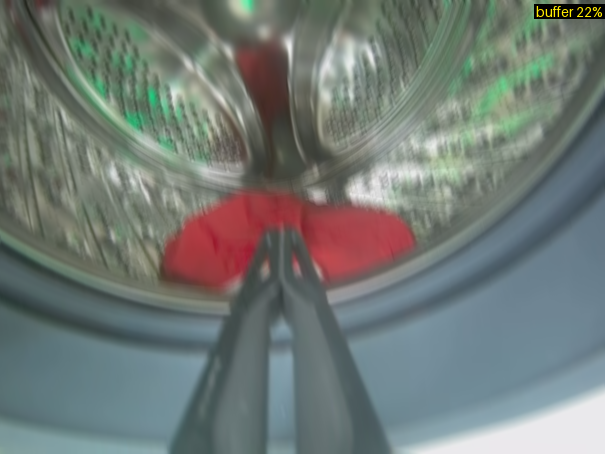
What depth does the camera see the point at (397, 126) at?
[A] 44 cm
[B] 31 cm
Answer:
[A] 44 cm
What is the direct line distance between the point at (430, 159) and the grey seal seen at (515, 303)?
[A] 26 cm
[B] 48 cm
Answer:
[A] 26 cm
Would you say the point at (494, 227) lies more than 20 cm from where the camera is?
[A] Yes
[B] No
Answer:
[B] No
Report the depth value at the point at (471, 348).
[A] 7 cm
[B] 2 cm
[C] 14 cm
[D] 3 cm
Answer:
[C] 14 cm
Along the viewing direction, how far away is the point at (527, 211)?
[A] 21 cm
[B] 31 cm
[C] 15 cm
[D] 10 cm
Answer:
[C] 15 cm
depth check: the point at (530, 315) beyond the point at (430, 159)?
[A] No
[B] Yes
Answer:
[A] No
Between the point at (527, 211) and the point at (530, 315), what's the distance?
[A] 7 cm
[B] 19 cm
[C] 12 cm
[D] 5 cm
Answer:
[D] 5 cm
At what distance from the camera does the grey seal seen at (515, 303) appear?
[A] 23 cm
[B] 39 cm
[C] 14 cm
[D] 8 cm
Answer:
[C] 14 cm
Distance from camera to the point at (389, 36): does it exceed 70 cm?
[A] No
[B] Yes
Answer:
[A] No
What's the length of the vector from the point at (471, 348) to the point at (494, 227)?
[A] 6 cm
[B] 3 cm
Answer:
[A] 6 cm
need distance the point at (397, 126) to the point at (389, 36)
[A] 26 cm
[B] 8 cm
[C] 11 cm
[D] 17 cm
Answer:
[C] 11 cm
